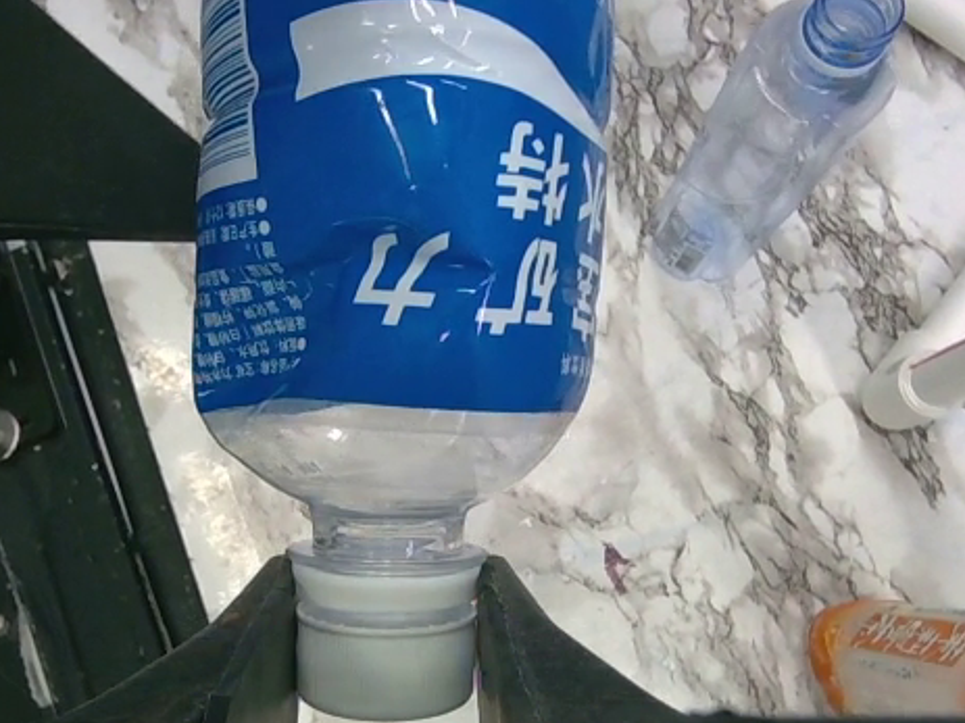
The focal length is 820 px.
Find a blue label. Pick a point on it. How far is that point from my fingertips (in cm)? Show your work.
Where the fingertips would meet: at (397, 571), depth ≈ 14.9 cm
Blue label: at (407, 167), depth ≈ 9.9 cm
Ahead = object depth − fingertip depth = 9.9 − 14.9 = -5.0 cm
Right of the fingertips ≈ 0.3 cm
Down from the fingertips ≈ -5.5 cm
Distance = √(ahead² + right² + down²) = √((-5.0)² + 0.3² + (-5.5)²) = 7.4 cm
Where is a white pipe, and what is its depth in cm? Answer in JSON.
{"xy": [961, 26], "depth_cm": 43.6}
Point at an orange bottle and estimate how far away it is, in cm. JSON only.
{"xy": [888, 657], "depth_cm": 32.8}
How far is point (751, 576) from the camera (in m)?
0.422
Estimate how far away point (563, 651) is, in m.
0.096
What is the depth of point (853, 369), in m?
0.435
